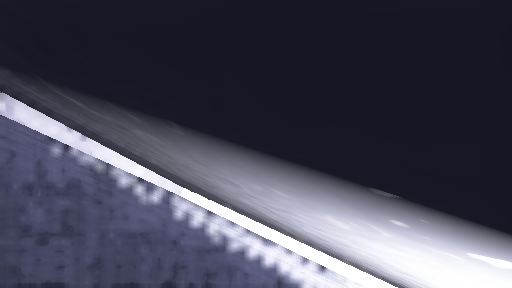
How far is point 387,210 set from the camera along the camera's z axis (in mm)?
158

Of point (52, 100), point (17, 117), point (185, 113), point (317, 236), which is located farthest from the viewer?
point (17, 117)

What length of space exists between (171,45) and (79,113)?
45.3 centimetres

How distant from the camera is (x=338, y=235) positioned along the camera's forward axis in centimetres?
39.3

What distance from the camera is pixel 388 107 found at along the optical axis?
7.0cm

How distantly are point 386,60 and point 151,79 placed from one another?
121 millimetres

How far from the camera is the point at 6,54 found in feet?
0.779

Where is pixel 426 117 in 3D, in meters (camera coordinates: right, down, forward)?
(0.051, -0.008, 0.067)

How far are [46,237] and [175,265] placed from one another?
0.052 m

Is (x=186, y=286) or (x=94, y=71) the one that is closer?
(x=186, y=286)

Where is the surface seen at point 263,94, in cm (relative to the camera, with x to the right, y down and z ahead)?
(0.3, -2.1, 9.3)

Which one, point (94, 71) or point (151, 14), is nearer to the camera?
point (151, 14)

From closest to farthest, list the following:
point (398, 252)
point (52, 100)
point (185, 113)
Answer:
point (185, 113), point (398, 252), point (52, 100)

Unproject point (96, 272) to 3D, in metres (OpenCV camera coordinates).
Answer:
(-0.047, 0.038, 0.065)

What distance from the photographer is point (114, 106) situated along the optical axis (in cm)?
23.8

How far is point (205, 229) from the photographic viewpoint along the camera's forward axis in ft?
1.028

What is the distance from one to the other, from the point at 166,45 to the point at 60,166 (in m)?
0.248

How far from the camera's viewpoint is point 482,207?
3.90 inches

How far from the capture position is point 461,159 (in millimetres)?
77

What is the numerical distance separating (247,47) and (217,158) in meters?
0.188

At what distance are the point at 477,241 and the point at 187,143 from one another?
24.8cm

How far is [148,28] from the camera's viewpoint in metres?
0.087

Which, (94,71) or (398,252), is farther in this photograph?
(398,252)
